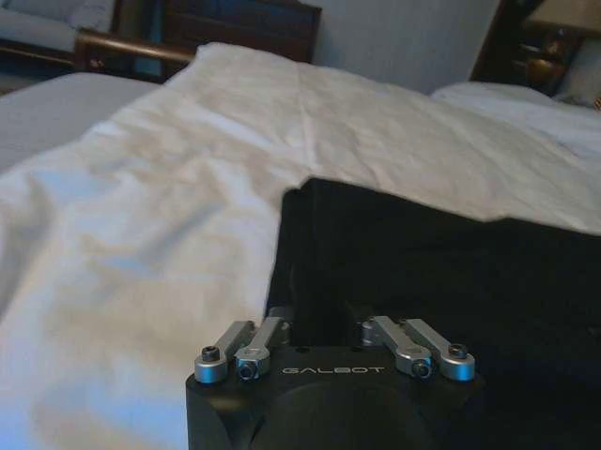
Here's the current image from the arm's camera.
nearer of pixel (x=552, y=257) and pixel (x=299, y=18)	Pixel (x=552, y=257).
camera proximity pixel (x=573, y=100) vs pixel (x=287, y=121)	Pixel (x=287, y=121).
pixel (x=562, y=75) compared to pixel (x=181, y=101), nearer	Pixel (x=181, y=101).
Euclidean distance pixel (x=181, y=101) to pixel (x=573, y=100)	2282 mm.
